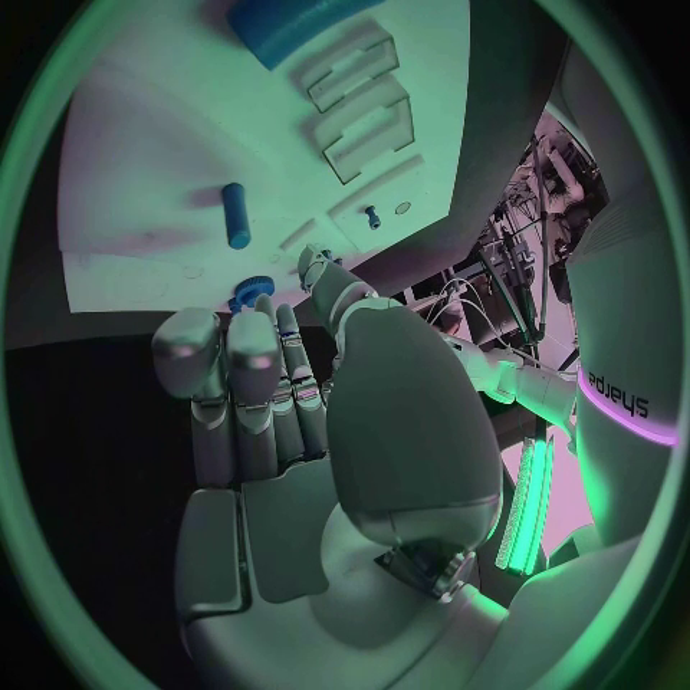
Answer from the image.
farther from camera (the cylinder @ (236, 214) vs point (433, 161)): point (433, 161)
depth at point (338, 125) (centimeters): 9.6
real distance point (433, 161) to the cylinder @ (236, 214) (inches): 7.8
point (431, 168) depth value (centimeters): 16.8
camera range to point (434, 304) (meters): 1.440
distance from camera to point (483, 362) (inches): 14.6
